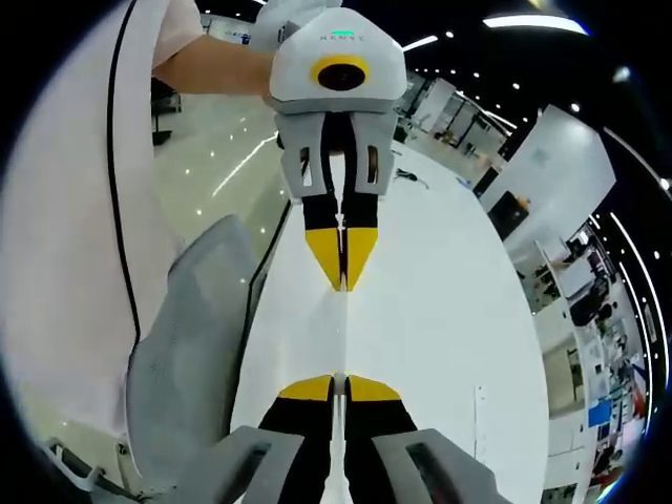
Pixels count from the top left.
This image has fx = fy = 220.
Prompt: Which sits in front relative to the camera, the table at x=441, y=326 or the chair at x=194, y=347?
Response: the chair

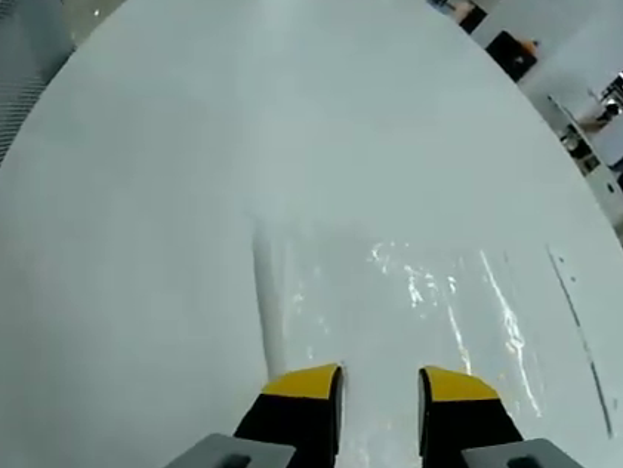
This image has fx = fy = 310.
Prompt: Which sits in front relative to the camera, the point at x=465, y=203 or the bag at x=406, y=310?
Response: the bag at x=406, y=310

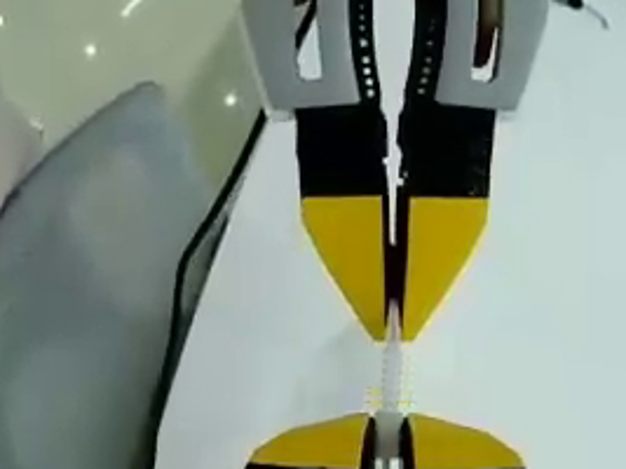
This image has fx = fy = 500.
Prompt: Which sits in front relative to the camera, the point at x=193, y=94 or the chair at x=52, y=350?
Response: the chair at x=52, y=350

